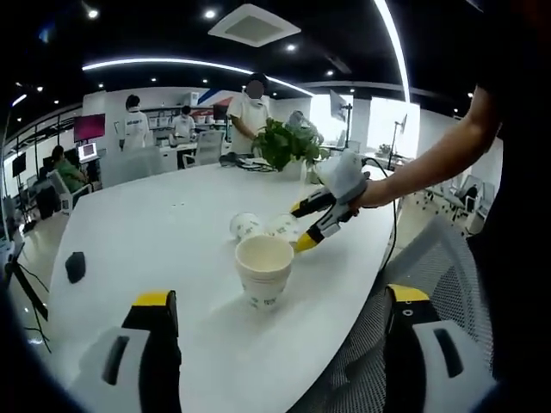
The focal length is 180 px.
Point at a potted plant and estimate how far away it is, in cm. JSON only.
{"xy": [287, 146], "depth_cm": 83.0}
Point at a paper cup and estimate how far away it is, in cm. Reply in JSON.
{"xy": [281, 227], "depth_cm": 37.0}
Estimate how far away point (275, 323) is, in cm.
22.5
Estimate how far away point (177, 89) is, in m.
4.03
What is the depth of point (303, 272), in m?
0.33
